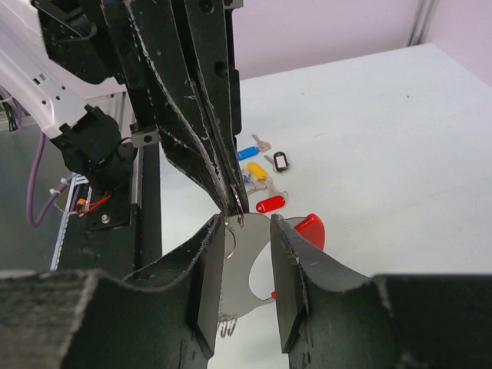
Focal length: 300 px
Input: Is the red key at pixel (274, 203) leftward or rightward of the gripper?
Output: right
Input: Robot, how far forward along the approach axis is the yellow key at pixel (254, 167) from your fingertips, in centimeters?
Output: 28.4 centimetres
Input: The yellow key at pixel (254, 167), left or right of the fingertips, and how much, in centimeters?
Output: right: 0.9 centimetres
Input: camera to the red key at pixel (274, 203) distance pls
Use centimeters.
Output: 48.5 centimetres
